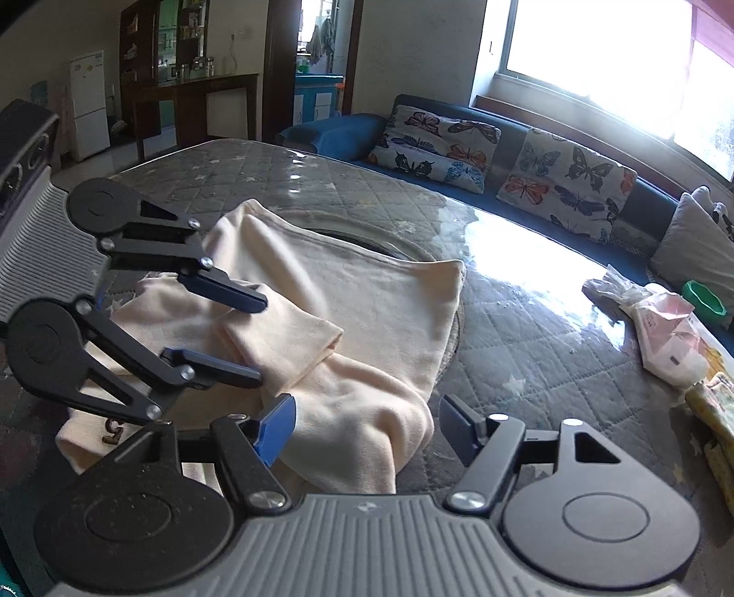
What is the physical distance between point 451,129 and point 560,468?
71.55 inches

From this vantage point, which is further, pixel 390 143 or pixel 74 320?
pixel 390 143

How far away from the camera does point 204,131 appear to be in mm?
2637

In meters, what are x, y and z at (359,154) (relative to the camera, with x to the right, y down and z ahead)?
(-0.033, -0.843, 1.627)

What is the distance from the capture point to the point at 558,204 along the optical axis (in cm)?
137.8

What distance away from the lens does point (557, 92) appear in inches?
65.78

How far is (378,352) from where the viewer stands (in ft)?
0.867

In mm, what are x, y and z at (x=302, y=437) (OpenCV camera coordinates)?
(-34, 64, 172)

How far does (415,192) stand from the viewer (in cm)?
52.6

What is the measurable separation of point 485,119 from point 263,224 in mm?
1635

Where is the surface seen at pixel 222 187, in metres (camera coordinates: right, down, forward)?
(-0.229, -0.208, 0.482)

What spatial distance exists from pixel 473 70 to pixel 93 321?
207.6 cm

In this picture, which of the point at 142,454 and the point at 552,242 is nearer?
the point at 142,454

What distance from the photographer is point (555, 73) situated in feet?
5.605

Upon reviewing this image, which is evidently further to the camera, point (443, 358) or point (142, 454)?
point (443, 358)

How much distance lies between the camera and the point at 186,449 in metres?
0.080

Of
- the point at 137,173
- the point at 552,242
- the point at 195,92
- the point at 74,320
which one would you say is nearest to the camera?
the point at 74,320

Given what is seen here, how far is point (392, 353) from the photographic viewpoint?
26.4 cm

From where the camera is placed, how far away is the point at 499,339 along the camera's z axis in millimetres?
290

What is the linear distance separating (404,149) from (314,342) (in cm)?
159.7

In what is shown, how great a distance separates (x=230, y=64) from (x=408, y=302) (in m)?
3.076

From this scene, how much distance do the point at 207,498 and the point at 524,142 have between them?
6.009 feet

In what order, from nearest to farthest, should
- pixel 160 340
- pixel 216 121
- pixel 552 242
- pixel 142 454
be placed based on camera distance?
pixel 142 454, pixel 160 340, pixel 552 242, pixel 216 121
